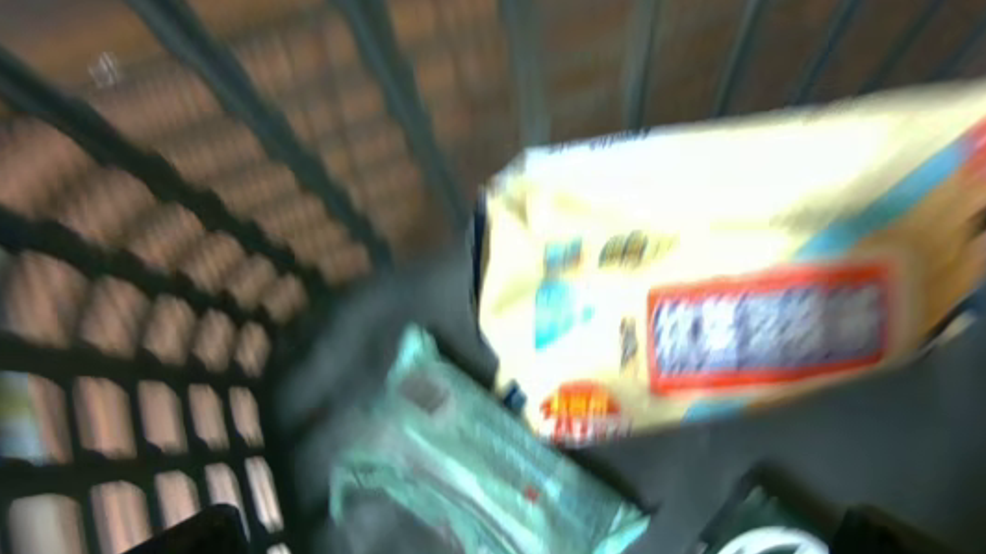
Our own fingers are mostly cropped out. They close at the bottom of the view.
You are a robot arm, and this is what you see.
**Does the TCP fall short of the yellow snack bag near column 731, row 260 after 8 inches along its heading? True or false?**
false

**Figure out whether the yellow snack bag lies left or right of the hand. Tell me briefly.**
The answer is right.

